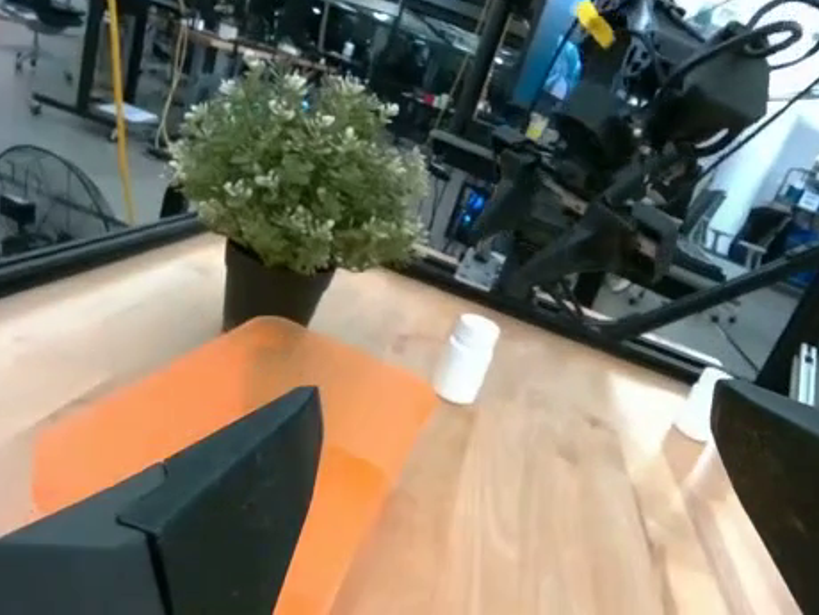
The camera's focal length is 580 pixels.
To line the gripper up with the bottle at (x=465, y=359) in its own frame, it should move 1 cm left and 16 cm down.
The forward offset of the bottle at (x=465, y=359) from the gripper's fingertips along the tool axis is 35 cm.
